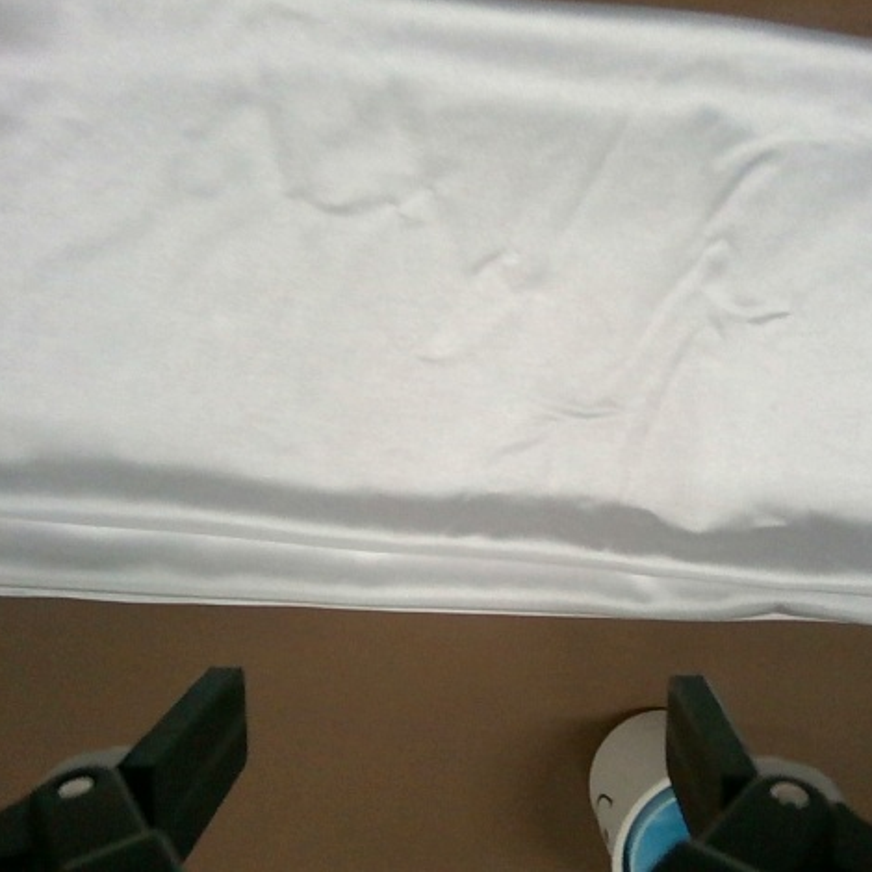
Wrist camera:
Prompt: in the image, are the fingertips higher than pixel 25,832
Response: yes

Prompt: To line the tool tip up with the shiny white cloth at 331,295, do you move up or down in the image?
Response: up

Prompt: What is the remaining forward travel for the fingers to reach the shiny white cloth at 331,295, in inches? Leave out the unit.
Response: 10.2

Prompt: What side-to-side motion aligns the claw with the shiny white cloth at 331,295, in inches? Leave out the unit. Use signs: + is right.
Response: -3.5

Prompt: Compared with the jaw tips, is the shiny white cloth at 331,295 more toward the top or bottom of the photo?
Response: top

